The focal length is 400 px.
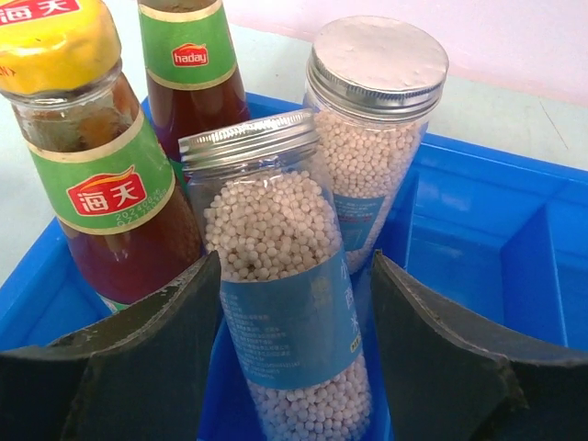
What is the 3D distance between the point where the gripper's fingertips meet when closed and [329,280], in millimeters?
18

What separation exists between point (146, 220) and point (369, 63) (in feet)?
0.342

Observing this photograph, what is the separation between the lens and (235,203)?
0.151m

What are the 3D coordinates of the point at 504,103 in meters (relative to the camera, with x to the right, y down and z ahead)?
(0.214, -0.119, 0.397)

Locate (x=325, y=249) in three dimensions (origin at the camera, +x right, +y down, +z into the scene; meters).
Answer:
(0.013, 0.012, 0.159)

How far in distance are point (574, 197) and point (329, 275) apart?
17.7 cm

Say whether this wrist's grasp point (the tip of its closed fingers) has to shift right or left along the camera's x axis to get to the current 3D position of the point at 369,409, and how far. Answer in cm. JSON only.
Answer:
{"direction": "right", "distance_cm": 3.5}

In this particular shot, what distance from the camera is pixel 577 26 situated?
1.170 ft

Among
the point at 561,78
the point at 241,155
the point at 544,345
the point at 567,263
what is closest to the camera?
the point at 544,345

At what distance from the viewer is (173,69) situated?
16.9cm

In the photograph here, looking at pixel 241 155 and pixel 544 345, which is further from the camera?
pixel 241 155

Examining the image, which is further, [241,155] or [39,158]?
[241,155]

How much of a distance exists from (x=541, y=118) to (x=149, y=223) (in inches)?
15.78

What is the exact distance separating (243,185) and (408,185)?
0.485 ft

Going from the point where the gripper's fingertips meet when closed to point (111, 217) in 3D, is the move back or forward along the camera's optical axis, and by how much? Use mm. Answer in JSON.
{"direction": "back", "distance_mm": 23}

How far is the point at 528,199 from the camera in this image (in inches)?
9.68

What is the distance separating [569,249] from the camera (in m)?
0.271

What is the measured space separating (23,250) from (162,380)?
0.246 meters

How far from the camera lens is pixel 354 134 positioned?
0.161m

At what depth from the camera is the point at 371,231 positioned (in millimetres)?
218

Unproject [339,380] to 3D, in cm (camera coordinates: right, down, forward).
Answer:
(1.9, 6.8, 16.8)

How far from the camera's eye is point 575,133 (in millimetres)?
379

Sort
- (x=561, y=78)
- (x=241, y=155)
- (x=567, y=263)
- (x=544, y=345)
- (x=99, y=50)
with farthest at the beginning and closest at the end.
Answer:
(x=561, y=78), (x=567, y=263), (x=241, y=155), (x=99, y=50), (x=544, y=345)

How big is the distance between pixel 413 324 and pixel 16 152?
1.149 ft

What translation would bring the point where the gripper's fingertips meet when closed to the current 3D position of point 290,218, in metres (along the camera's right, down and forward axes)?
(-0.002, -0.018, 0.006)

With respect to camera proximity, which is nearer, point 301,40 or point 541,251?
point 541,251

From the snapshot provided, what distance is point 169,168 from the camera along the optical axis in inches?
5.61
